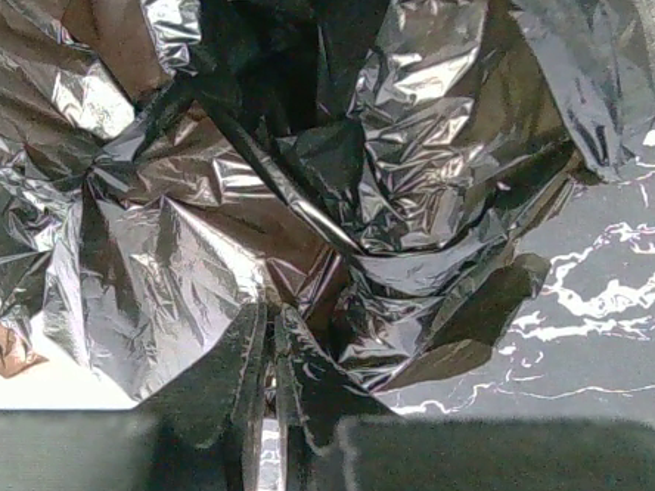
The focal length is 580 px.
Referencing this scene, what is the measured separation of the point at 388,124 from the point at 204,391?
0.06 m

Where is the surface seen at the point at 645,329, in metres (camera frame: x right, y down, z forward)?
(0.220, 0.059, 0.418)

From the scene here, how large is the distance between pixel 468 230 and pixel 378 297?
0.02m

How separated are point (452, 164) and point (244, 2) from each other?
5.9 centimetres

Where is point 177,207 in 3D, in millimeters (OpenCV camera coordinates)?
(-38, -10, 145)

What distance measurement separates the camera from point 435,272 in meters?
0.12

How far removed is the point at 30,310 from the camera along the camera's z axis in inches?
7.46

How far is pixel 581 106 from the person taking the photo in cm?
11.1

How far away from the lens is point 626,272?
1.312 feet

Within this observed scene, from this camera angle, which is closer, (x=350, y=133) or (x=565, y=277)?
(x=350, y=133)

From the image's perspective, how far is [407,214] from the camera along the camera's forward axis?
116mm

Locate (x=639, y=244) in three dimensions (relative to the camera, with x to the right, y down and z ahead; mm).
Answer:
(199, -1, 385)

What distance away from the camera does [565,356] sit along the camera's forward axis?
1.513 feet

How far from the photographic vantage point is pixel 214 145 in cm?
13.7

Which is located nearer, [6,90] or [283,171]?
[283,171]

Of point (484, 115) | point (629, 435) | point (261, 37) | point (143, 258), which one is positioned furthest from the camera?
point (143, 258)

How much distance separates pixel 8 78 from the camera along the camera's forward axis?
166 millimetres

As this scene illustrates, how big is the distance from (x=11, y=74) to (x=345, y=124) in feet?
0.37

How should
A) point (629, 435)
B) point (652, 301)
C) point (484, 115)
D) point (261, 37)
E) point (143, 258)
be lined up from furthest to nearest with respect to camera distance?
point (652, 301)
point (143, 258)
point (261, 37)
point (484, 115)
point (629, 435)

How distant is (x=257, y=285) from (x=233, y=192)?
0.02m

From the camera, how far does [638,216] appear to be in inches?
14.77

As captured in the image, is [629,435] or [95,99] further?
[95,99]
